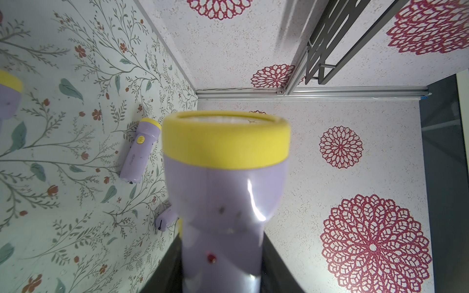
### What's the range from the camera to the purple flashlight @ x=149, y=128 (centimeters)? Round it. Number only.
32

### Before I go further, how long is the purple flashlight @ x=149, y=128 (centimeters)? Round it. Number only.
12

